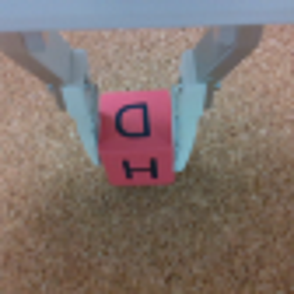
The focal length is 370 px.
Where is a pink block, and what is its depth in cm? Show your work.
Pixel: (134, 148)
Edges: (99, 138), (169, 138)
Apparent size = 169 - 99 = 70 px
Real size ≈ 3.2 cm
Depth = focal length · real size / apparent size = 370 · 3.2 / 70 = 16.9 cm
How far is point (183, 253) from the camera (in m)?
0.175
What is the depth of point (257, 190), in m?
0.187
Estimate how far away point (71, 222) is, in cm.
18.9
